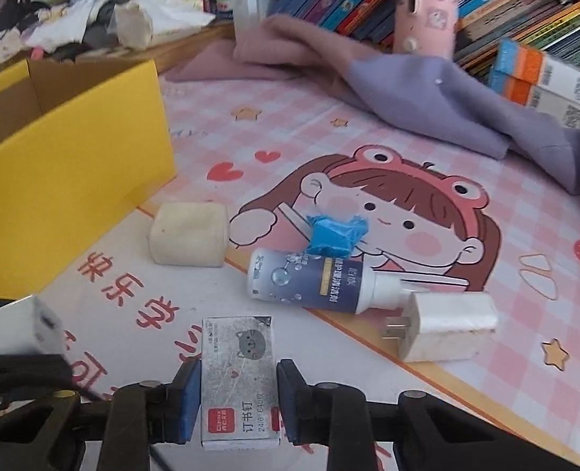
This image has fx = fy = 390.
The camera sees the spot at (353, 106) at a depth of 47.8 centimeters.
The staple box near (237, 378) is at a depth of 13.4 centimeters.
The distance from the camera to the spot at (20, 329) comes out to 11.8 centimeters.
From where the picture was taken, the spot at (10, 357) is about 10.4 centimeters away.
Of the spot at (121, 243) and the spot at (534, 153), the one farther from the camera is the spot at (534, 153).
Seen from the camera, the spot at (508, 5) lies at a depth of 40.8 centimeters.
